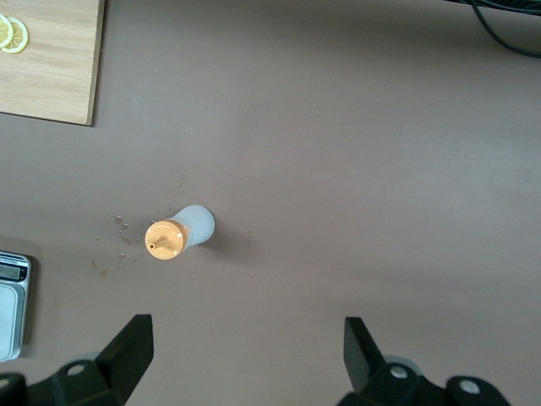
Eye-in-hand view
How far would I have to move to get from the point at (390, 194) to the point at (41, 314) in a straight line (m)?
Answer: Roughly 0.700 m in a straight line.
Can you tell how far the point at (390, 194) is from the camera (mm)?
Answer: Roughly 583 mm.
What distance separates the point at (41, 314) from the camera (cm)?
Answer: Close to 63.0 cm.
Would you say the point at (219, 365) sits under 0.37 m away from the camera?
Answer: no
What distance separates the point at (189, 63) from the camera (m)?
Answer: Approximately 0.578 m.
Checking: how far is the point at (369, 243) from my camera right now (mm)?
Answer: Somewhere near 591 mm.
